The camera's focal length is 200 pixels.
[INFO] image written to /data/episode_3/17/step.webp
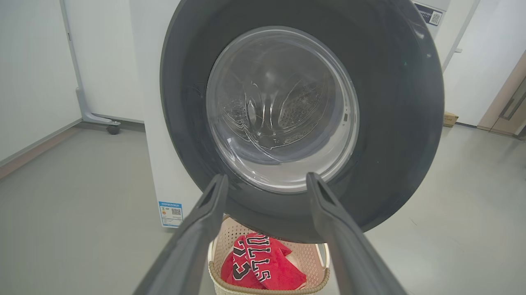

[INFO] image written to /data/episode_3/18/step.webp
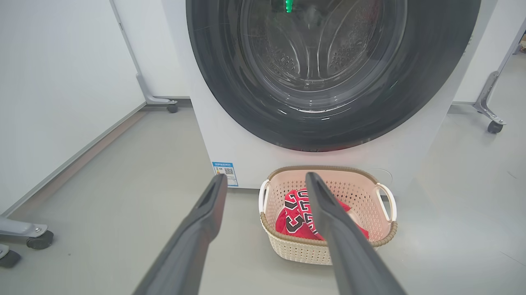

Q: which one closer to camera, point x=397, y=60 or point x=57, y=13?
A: point x=397, y=60
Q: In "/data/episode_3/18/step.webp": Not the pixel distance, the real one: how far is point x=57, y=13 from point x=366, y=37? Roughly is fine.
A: I get 1.01 metres.
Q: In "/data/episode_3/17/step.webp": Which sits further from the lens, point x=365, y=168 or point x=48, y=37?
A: Point x=48, y=37 lies farther out.
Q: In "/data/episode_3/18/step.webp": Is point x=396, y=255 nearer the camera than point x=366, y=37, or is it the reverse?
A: It looks like point x=366, y=37 is nearer.
